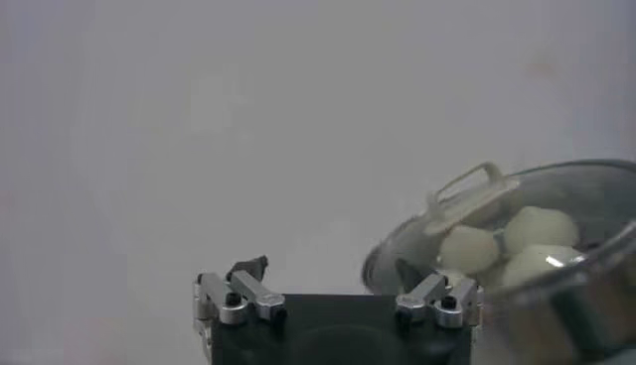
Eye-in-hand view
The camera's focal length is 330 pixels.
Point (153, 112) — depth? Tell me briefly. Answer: Roughly 624 mm from the viewpoint.
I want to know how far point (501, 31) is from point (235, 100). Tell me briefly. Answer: Estimated: 586 mm.
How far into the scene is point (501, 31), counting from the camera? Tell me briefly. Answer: Looks like 700 mm.
